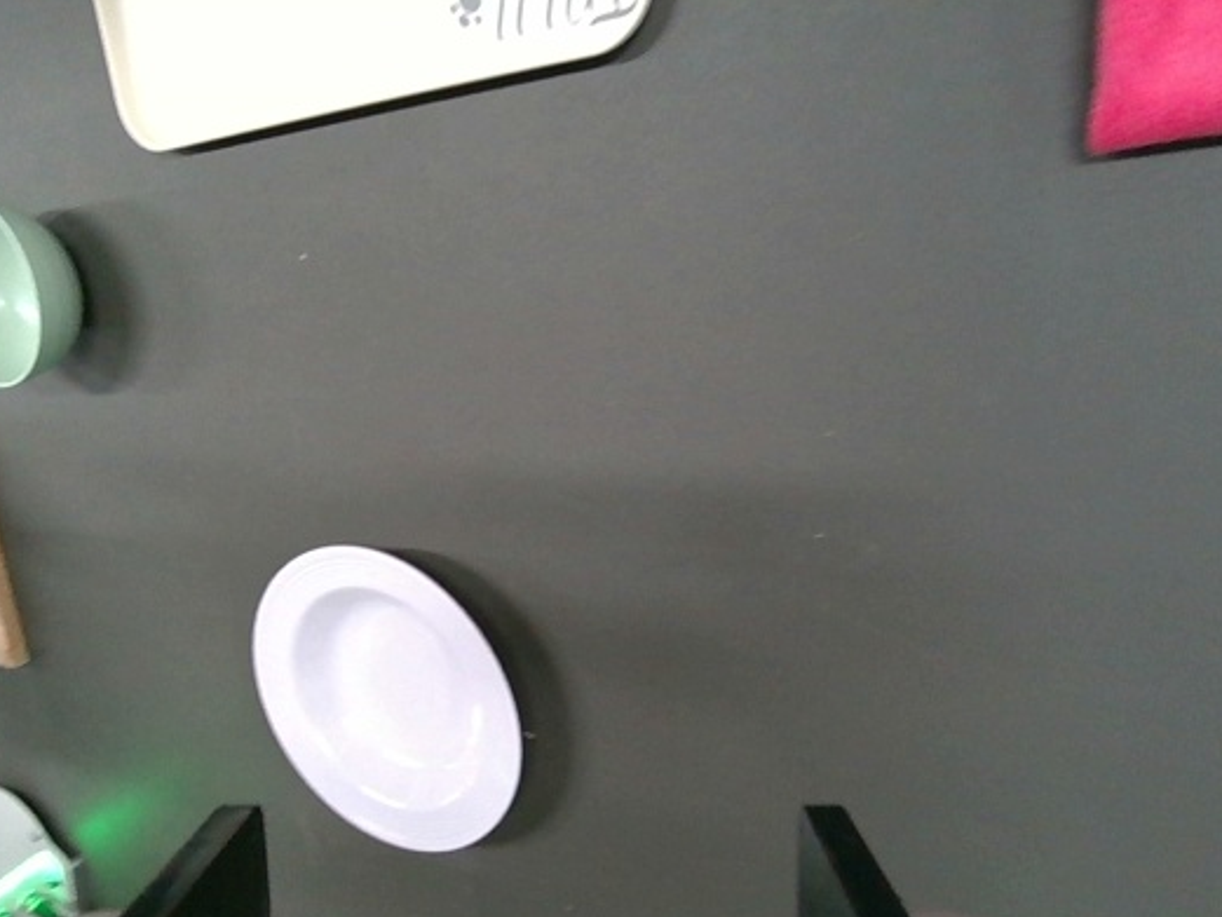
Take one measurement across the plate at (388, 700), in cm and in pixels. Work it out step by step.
Physical size ≈ 21.7 cm
Opposite edges: (313, 552), (461, 848)
Size in the image = √((461 - 313)² + (848 - 552)²) = 331 px
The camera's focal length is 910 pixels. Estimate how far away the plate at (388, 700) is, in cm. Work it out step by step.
Depth = focal length × physical size / size in the image = 910 × 21.7 / 331 = 59.7 cm
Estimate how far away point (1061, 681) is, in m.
0.423
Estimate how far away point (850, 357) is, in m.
0.426
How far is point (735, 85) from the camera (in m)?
0.416
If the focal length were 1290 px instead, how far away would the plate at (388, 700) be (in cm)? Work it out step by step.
Depth = focal length × physical size / size in the image = 1290 × 21.7 / 331 = 84.6 cm
